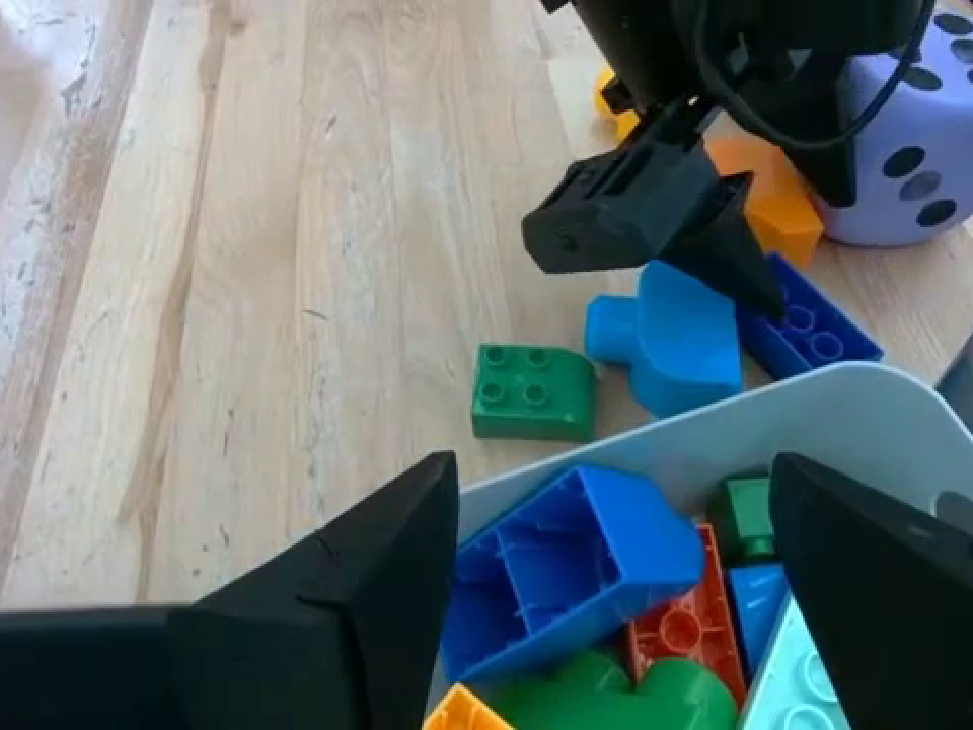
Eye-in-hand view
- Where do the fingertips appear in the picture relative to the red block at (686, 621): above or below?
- Above.
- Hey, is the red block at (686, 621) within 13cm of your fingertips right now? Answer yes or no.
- Yes.
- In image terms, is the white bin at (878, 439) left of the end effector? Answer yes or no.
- No.
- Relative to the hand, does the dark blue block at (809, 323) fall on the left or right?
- Right.
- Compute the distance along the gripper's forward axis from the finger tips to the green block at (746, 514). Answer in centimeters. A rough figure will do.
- 8cm.
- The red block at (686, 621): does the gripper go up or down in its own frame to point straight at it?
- Down.
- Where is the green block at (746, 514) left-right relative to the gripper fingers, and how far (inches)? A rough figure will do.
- Right: 2in.
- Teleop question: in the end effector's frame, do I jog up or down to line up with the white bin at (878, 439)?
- Down.
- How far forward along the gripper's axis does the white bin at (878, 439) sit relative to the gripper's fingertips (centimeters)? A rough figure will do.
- 8cm.
